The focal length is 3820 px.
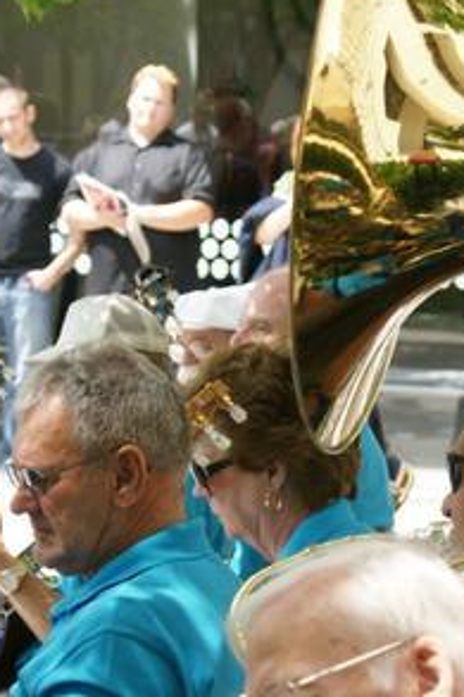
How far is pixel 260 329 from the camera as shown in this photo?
7058mm

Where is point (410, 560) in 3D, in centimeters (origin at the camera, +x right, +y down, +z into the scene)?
(18, 21, 379)

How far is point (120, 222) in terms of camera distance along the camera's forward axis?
14566mm

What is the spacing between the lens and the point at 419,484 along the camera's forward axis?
1470 centimetres

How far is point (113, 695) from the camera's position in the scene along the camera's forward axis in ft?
16.1

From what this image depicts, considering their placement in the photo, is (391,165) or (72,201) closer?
(391,165)

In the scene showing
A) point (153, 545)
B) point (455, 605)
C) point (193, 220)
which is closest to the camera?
point (455, 605)

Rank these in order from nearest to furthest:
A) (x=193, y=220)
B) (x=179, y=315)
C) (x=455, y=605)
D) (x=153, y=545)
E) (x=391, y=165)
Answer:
1. (x=455, y=605)
2. (x=391, y=165)
3. (x=153, y=545)
4. (x=179, y=315)
5. (x=193, y=220)

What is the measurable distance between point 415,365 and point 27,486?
10.4m

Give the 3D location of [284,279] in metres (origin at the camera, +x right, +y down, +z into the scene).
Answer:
(0.10, -0.13, 7.21)

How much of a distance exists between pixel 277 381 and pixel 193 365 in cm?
189

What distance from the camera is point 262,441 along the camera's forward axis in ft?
19.3

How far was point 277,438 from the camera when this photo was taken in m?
5.90

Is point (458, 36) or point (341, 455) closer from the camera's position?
point (458, 36)

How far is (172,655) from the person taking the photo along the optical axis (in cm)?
500

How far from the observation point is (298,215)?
178 inches

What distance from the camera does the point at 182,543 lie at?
17.7ft

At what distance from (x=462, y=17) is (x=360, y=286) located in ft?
1.12

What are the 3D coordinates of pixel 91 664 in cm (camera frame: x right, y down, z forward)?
(-18, 41, 494)

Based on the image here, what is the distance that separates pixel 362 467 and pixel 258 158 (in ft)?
29.2

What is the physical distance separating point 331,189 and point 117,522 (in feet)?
3.51

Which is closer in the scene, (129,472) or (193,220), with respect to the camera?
(129,472)

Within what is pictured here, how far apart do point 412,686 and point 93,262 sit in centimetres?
1119
